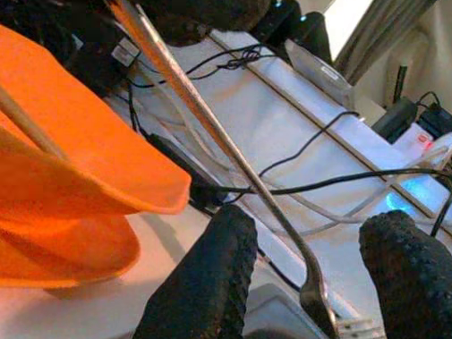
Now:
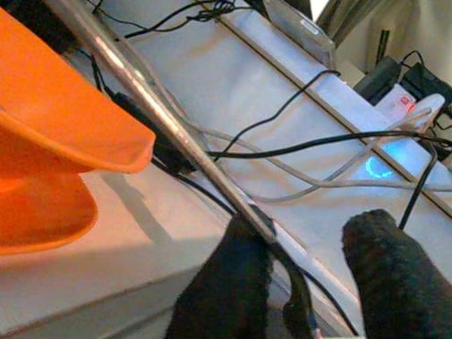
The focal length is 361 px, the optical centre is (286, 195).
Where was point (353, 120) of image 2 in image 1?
[373, 158]
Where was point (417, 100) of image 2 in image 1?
[434, 138]
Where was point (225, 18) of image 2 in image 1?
[252, 66]
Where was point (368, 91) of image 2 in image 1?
[386, 130]
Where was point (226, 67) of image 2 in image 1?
[251, 109]
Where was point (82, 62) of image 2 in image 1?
[121, 105]
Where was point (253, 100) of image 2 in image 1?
[276, 140]
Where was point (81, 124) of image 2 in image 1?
[126, 169]
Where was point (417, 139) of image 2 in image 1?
[435, 176]
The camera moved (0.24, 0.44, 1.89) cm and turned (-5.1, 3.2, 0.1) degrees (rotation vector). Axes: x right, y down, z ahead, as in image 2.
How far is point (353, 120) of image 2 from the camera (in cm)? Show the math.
Match in image 1: (373, 158)
Lens distortion: small
Without the rotation = (373, 158) rotated by (5.1, -3.2, -0.1) degrees = (353, 126)
Shift in y = 126 - 120 = 6 px, too small to triangulate
Depth: about 47.2 cm
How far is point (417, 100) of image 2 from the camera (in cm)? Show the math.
Match in image 1: (434, 138)
Lens distortion: small
Without the rotation = (434, 138) rotated by (5.1, -3.2, -0.1) degrees = (413, 106)
Shift in y = 106 - 100 = 6 px, too small to triangulate
Depth: about 52.6 cm
